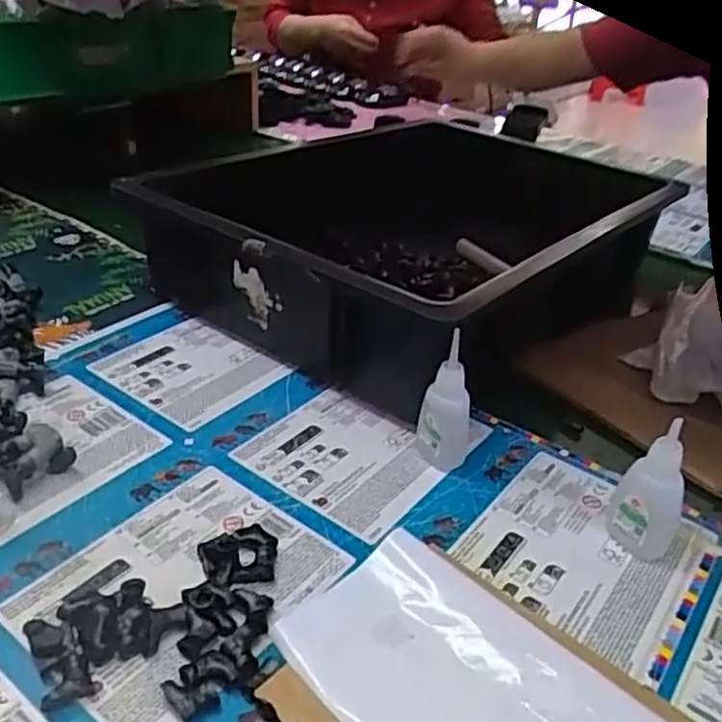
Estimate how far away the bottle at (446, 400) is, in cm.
41.5
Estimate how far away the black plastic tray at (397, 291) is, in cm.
61.2
